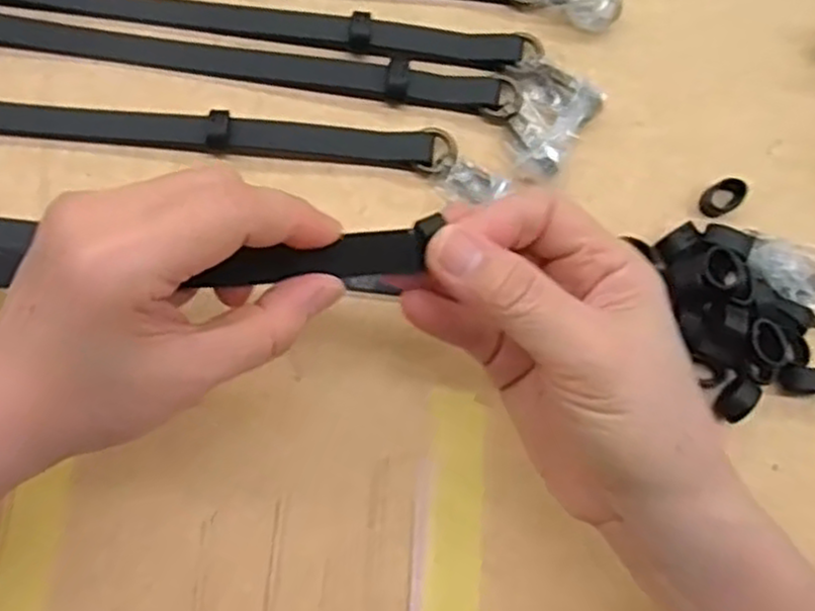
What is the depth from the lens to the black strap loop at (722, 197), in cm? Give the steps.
Edge pixels: (697, 209), (747, 185)
True size parallel to the image plane ≈ 2.6 cm
Apparent size = √((747 − 697)² + (209 − 185)²) = 55 px
Focal length ≈ 760 px
Depth = focal length × true size / apparent size = 760 × 2.6 / 55 = 35.9 cm
